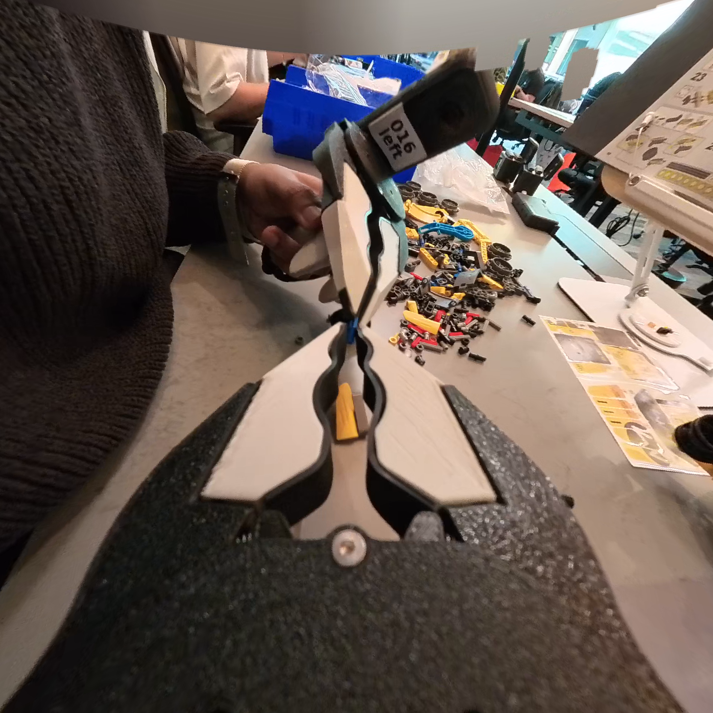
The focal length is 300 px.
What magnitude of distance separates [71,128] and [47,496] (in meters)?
0.15

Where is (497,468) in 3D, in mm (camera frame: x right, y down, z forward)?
(32, 26, 70)

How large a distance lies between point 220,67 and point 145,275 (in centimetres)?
99.0

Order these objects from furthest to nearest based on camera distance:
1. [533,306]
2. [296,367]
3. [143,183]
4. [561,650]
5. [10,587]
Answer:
[533,306], [143,183], [10,587], [296,367], [561,650]

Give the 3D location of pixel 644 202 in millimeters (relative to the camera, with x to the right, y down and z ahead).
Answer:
(314, -168, 332)

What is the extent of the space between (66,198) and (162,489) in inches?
5.33

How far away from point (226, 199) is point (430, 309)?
21.8 centimetres

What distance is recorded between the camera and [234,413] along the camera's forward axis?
0.08 metres

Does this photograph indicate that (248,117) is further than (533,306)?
Yes

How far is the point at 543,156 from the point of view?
118.18 inches

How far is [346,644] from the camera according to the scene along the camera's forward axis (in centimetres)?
4.2

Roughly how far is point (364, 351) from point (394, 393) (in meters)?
0.03

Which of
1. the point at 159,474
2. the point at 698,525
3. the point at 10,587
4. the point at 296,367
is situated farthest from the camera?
the point at 698,525

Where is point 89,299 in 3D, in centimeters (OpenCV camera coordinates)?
(-13.6, -2.9, 15.3)

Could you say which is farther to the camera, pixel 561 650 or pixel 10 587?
pixel 10 587

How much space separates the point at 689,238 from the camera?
301 mm

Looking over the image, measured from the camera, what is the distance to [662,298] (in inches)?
19.50

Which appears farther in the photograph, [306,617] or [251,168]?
[251,168]

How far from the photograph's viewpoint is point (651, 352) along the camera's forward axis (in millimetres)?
368

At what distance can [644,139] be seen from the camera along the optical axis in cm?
35.1

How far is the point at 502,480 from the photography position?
6.8 centimetres

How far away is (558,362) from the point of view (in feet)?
1.05

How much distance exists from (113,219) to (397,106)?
0.617 ft
